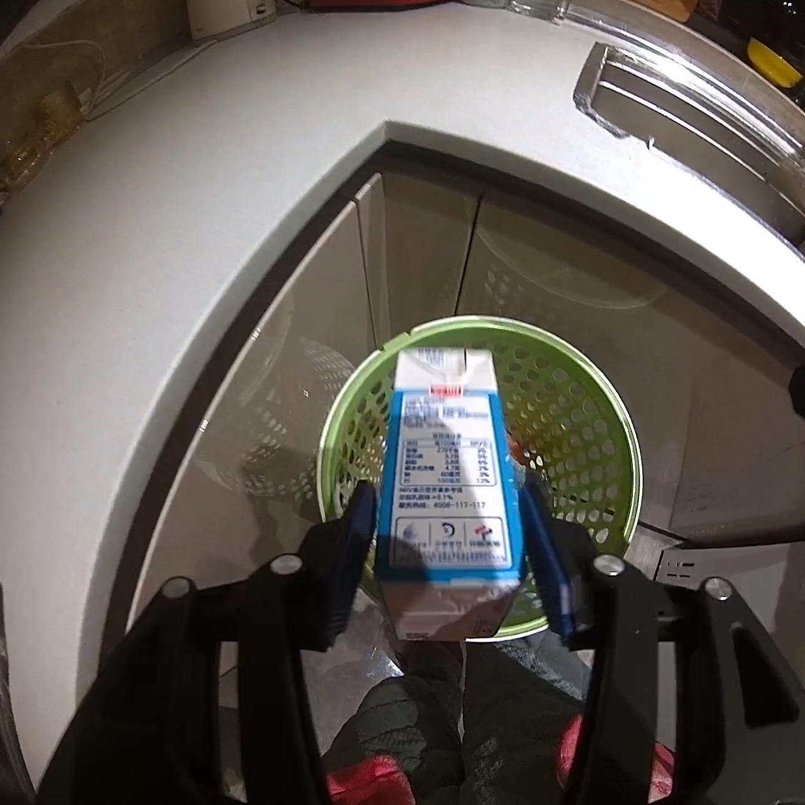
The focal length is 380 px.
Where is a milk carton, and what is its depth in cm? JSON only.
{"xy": [448, 560], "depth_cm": 8.9}
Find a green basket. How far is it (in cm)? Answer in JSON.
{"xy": [568, 420], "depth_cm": 38.1}
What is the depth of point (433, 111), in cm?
20.2
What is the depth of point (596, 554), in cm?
7.9
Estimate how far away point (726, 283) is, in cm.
20.0
